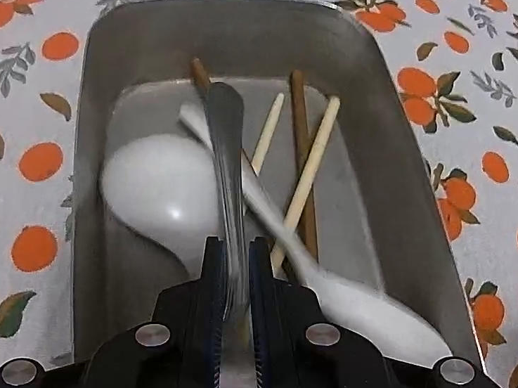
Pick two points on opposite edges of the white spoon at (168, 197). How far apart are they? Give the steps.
Actual span: about 4.2 cm
Edges: (140, 234), (205, 152)
Span in pixels = sqrt((205 - 140)^2 + (234 - 152)^2) = 105 px
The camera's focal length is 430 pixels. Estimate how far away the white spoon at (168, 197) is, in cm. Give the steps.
Distance from the camera = focal length * actual span / span in pixels = 430 * 4.2 / 105 = 17.2 cm
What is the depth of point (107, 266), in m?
0.163
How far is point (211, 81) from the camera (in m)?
0.217
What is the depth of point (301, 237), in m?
0.176
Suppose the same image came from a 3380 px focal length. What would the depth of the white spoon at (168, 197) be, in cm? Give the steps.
Distance from the camera = focal length * actual span / span in pixels = 3380 * 4.2 / 105 = 135.2 cm
